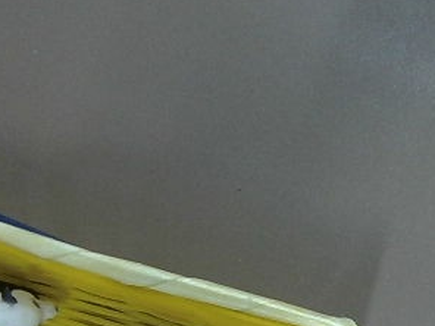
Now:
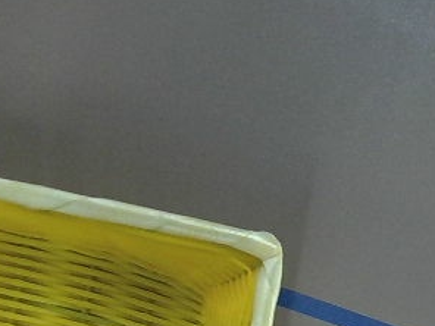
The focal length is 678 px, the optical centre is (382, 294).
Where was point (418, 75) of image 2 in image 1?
out of view
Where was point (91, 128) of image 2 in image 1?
[172, 194]
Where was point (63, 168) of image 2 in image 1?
[143, 231]
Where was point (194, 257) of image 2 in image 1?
out of view
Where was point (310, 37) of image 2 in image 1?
[387, 119]
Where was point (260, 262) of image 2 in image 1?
out of view
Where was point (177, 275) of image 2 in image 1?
out of view
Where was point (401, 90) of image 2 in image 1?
out of view
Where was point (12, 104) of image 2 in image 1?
[98, 168]
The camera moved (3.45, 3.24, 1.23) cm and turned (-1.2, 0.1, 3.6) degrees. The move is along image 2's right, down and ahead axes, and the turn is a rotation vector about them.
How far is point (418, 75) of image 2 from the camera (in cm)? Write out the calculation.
Match in image 1: out of view, so can't triangulate
Depth ≈ 37.2 cm
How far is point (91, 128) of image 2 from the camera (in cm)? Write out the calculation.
Match in image 1: (172, 194)
Lens distortion: small
With the camera's turn undone = (172, 194) rotated by (1.2, -0.1, -3.6) degrees = (164, 193)
Shift in x = 164 − 91 = 73 px
Pixels from centre = 164 − 382 = -218 px
Depth = (focal length × move right − pixels from centre × move ahead) / shift = (678 × 3.45 − (-218) × 1.23) / 73 = (2339.1 − (-268.14)) / 73 = 2607.24 / 73 = 35.7 cm
